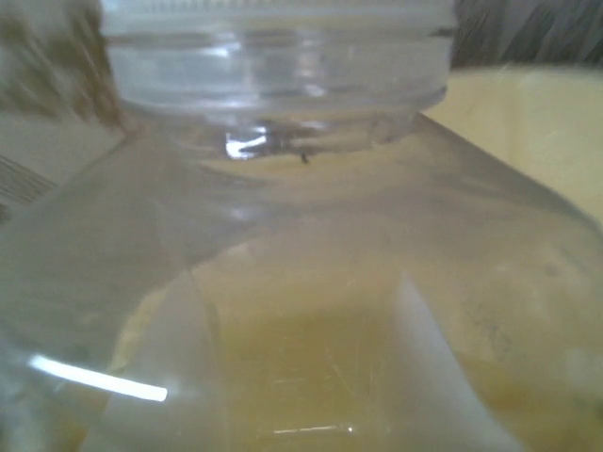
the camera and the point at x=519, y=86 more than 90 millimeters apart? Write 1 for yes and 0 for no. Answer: 1
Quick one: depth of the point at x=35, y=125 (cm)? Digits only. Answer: 13.3
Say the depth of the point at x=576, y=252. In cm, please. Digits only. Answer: 14.2
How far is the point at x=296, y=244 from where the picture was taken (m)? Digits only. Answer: 0.134
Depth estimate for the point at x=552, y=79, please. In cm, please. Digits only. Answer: 14.1
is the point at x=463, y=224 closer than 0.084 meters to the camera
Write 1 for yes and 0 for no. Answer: 0
